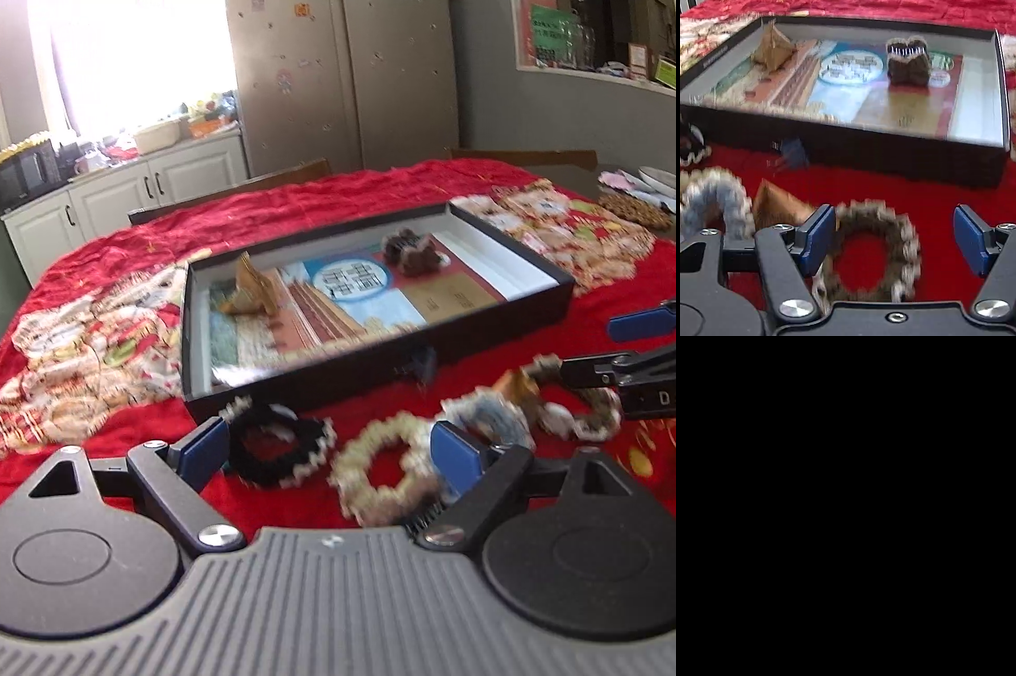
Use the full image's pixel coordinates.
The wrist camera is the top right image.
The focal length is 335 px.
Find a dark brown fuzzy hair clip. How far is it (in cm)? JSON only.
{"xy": [908, 65], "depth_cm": 32.1}
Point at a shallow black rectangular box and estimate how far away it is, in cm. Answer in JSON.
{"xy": [853, 144], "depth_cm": 23.3}
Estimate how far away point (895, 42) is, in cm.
34.5
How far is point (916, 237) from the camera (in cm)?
19.1
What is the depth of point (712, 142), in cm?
27.1
